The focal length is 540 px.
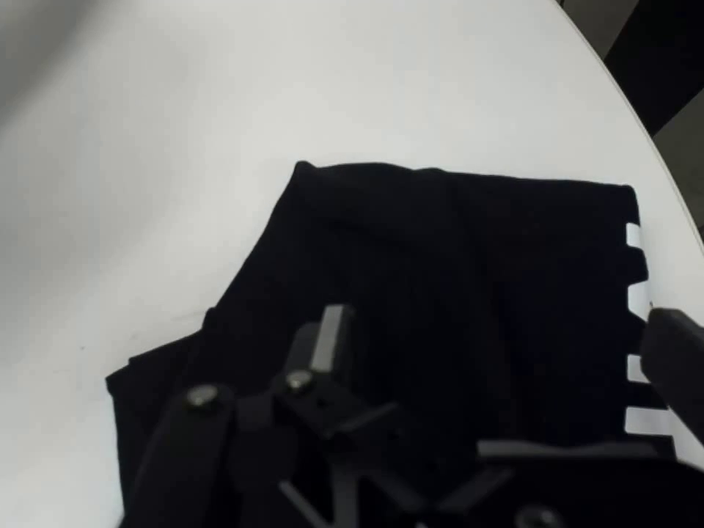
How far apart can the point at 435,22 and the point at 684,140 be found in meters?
1.001

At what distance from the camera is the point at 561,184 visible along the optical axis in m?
0.251

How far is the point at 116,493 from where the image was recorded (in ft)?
0.876

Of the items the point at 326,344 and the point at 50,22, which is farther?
the point at 50,22

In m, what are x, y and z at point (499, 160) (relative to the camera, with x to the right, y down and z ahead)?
(0.074, -0.052, 0.266)

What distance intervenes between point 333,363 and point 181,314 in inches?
6.82

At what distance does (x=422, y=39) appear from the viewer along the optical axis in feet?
0.932

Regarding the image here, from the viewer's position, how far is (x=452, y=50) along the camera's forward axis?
0.281 m

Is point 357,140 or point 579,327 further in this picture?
point 357,140

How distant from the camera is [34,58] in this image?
0.317m

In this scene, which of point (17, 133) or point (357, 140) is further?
point (17, 133)

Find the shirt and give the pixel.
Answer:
(436, 242)

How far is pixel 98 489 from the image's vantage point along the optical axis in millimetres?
269

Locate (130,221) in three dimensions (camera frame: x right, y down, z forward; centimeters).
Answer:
(-11.5, -2.2, 29.2)

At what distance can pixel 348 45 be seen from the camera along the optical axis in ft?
0.953

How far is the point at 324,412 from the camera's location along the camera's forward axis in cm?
10.6

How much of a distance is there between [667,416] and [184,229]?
24.7 centimetres

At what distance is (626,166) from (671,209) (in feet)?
0.096
